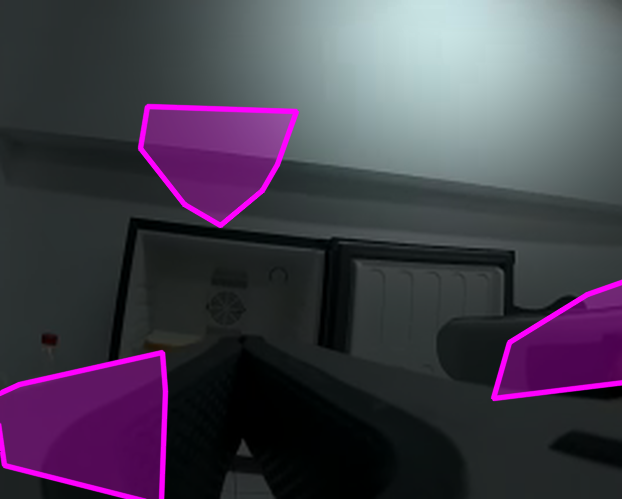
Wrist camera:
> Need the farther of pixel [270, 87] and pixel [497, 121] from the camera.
pixel [497, 121]
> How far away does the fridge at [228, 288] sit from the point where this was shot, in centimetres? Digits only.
85.2
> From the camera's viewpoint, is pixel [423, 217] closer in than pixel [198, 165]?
No.
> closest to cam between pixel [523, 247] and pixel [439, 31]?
pixel [439, 31]
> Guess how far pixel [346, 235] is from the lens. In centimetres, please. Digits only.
112.5
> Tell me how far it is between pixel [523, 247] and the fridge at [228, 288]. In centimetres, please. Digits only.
111.5
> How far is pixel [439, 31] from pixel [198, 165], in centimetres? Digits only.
99.0
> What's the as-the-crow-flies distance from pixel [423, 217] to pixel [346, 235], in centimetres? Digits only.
28.7
